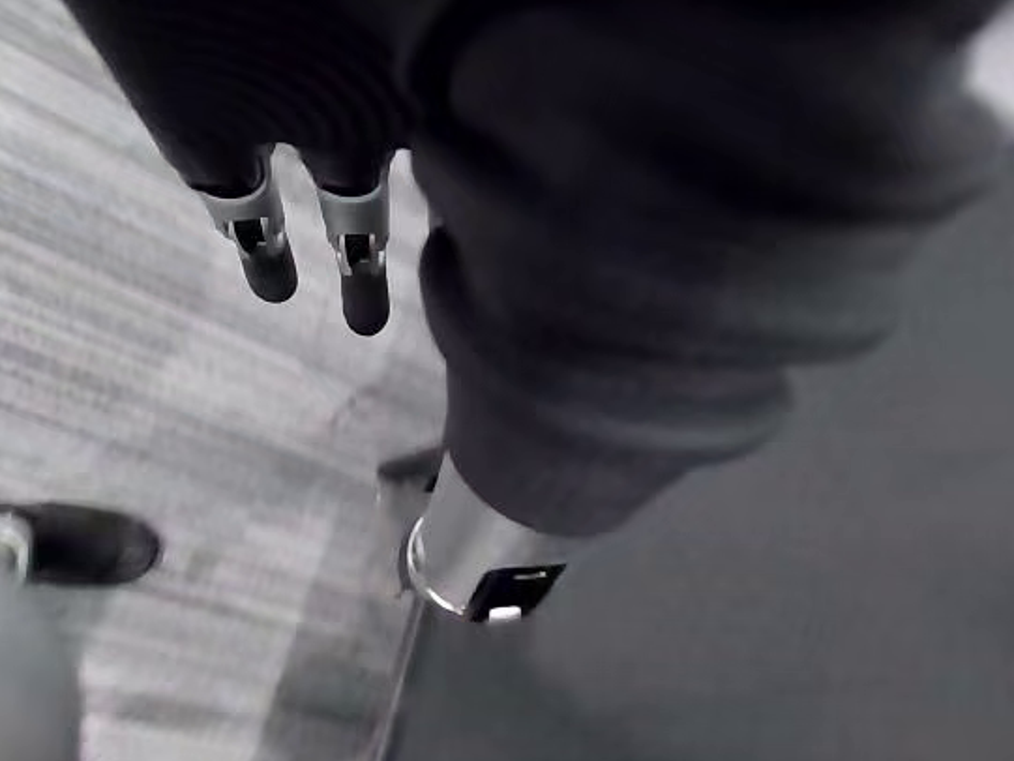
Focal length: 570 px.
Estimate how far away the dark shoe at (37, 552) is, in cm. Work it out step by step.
Real span: about 6.4 cm
Edges: (35, 581), (43, 502)
Span in pixels = sqrt((43 - 35)^2 + (581 - 502)^2) = 79 px
Depth = focal length * real span / span in pixels = 570 * 6.4 / 79 = 46.2 cm
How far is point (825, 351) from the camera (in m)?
0.06
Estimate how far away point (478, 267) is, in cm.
6.9
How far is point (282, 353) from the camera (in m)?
0.59
